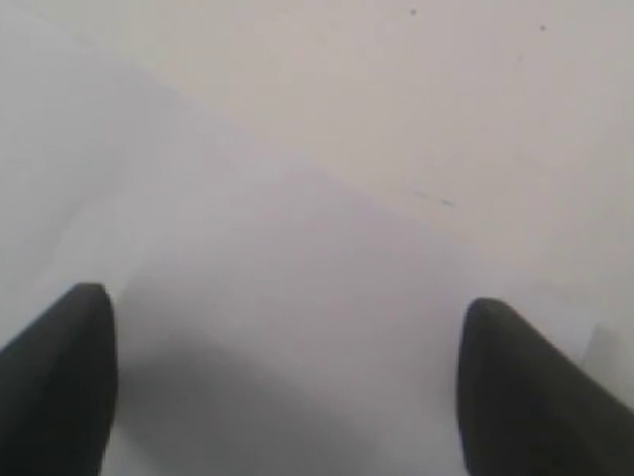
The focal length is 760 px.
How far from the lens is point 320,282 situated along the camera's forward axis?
0.436 feet

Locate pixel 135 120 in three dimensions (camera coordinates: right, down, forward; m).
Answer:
(-0.032, -0.021, 0.133)

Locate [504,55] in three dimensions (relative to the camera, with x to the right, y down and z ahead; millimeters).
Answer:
(34, -33, 137)

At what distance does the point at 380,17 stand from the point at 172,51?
0.038 meters

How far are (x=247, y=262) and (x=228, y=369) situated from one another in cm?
1.8

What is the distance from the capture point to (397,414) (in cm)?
13.2

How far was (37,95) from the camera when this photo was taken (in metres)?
0.133

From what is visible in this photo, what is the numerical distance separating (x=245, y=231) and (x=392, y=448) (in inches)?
1.74

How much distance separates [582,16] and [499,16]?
0.049 feet

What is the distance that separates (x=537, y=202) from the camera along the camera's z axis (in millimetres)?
136

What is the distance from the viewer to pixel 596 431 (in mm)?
85

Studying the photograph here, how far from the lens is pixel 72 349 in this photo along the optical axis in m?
0.098

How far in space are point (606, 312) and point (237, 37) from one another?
0.081m

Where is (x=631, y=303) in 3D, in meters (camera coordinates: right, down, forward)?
(0.054, 0.011, 0.135)

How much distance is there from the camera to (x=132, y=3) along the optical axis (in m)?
0.135

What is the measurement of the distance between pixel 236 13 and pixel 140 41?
1.8cm

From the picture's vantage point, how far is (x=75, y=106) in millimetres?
133

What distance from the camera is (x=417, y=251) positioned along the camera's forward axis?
0.439 feet
